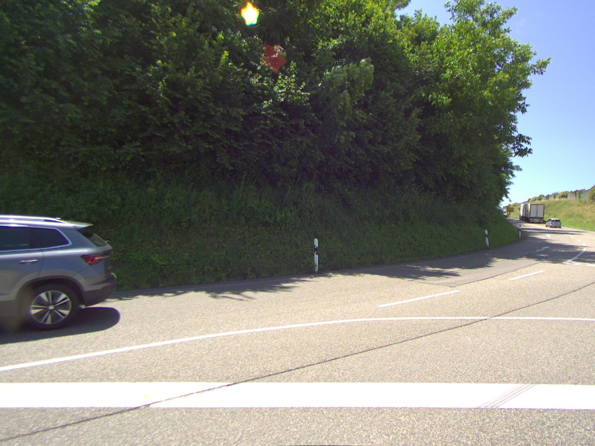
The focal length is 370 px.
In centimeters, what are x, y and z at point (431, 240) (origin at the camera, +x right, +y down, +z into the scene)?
(683, 87, 1815)

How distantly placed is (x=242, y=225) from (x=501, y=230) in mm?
24531

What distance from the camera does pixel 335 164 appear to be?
16.5 metres

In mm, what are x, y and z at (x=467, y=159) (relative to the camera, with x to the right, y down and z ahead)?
(11362, -4052, 23714)

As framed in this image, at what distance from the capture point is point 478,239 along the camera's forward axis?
2225 centimetres

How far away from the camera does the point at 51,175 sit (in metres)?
10.5

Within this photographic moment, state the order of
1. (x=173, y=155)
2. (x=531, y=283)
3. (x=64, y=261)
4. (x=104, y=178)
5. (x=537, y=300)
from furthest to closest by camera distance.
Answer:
(x=173, y=155), (x=104, y=178), (x=531, y=283), (x=537, y=300), (x=64, y=261)

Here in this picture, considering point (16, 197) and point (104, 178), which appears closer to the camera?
point (16, 197)

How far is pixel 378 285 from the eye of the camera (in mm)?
8823

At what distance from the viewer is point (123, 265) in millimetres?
6047

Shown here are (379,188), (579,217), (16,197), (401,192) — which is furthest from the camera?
(579,217)

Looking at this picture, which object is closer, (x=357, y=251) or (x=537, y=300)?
(x=537, y=300)

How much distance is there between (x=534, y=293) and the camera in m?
7.68

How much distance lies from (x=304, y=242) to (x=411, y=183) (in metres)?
10.5

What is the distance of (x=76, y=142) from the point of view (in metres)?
10.8

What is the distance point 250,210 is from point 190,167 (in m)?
2.52

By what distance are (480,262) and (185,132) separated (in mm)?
11386

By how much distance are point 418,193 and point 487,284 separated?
12940 mm

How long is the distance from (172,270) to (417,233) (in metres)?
11.9

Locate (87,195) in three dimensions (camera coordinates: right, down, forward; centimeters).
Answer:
(-565, -71, 1031)

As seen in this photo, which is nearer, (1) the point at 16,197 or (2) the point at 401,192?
(1) the point at 16,197

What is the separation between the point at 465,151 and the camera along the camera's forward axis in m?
22.8

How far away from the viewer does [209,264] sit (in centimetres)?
1076
